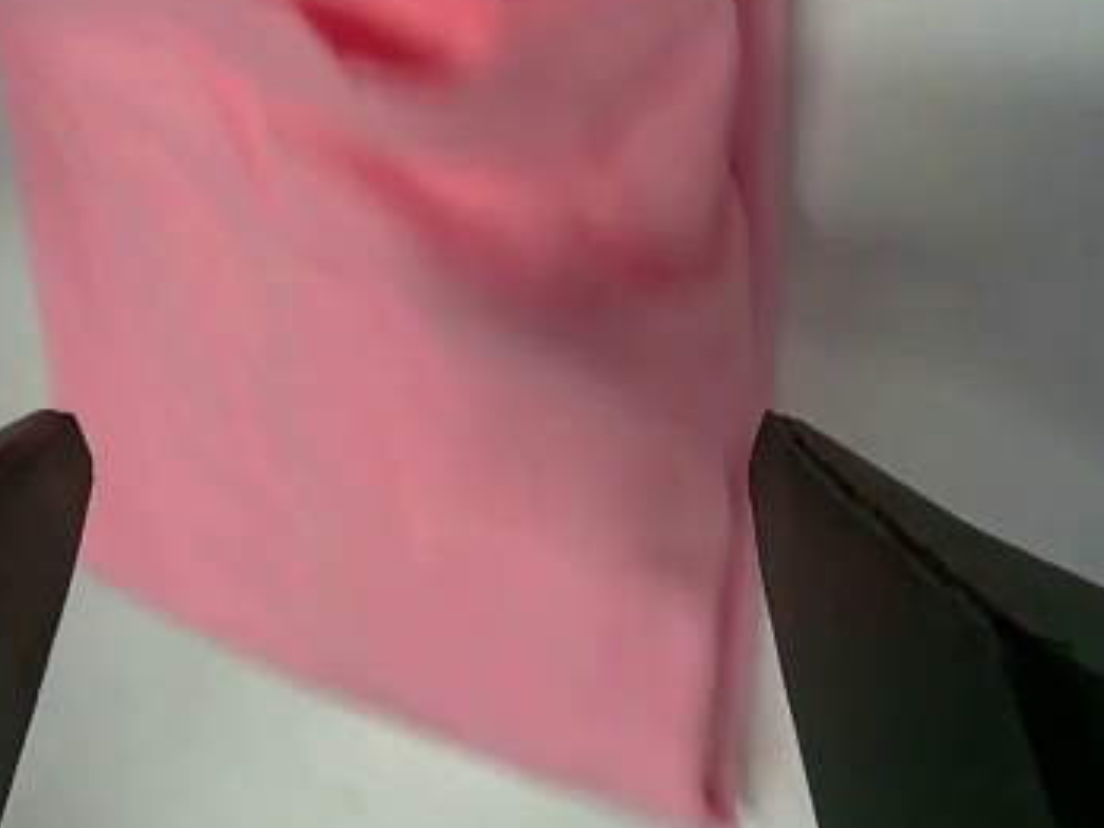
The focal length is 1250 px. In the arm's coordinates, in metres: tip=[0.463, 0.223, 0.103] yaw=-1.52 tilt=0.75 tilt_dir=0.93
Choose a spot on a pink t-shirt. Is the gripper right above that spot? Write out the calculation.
Pink t-shirt: pixel (375, 160)
Where the gripper would land: (701, 244)
Error right in the image ≈ -0.067 m
Error up in the image ≈ 0.002 m
Image right, in the arm's axes = (cos(yaw), sin(yaw)) = (cos(-1.52), sin(-1.52)) = (0.051, -0.999)
Image up, in the arm's axes = (-sin(yaw), cos(yaw)) = (0.999, 0.051)
Move = error right * image right + error up * image up = -0.067 * (0.051, -0.999) + 0.002 * (0.999, 0.051) = (-0.001, 0.067) m
Target = tip + move = (0.463, 0.223) + (-0.001, 0.067) = (0.462, 0.290) m
Length of the move = sqrt((-0.001)^2 + 0.067^2) = 0.067 m
Lined up (within 0.02 m)? 0.067 >= 0.02, so no
